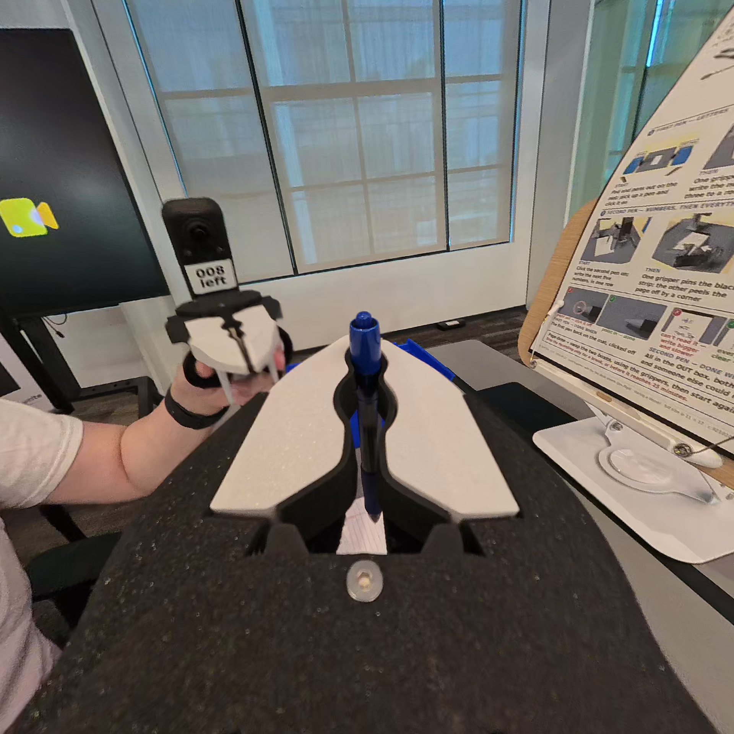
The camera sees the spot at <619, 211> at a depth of 14.3in.
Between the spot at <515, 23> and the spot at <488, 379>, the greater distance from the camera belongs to the spot at <515, 23>.
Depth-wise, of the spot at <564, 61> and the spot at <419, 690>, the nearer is the spot at <419, 690>.
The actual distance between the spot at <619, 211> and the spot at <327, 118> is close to 113.9in.
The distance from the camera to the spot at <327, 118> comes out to 98.7in.
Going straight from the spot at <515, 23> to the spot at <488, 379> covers 141.6in.
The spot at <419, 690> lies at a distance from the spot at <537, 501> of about 1.6in.
